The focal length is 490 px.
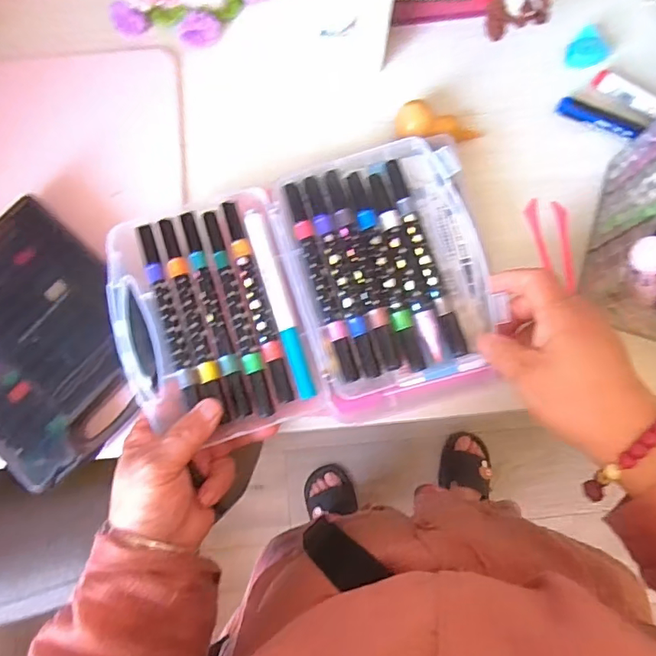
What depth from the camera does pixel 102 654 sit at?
256 mm

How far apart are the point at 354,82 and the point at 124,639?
420 millimetres

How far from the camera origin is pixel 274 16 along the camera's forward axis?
0.417 metres

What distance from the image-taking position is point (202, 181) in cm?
40.0

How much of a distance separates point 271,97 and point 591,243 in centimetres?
28.6

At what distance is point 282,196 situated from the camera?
352 millimetres

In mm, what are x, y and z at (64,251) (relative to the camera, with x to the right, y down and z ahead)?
(-194, -56, 363)

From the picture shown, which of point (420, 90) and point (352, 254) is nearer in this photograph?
point (352, 254)

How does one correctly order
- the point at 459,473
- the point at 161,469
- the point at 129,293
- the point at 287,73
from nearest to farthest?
the point at 161,469 → the point at 129,293 → the point at 287,73 → the point at 459,473

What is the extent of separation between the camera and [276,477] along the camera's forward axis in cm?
105.6

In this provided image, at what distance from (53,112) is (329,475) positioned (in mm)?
823

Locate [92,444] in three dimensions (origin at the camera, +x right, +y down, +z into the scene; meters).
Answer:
(-0.161, 0.080, 0.339)

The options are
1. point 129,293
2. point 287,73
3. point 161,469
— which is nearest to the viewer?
point 161,469

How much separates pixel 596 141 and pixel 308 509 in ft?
2.884

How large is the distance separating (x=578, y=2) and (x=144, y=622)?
0.576 metres

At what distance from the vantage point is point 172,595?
0.921ft

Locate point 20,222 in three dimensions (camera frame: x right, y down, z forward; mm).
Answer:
(-227, -78, 364)

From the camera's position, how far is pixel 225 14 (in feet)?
1.356

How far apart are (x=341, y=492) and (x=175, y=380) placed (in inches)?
30.94

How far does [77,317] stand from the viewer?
0.353 meters

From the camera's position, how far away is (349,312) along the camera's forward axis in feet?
1.110

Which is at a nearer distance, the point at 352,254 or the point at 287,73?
the point at 352,254

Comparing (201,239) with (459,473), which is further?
(459,473)
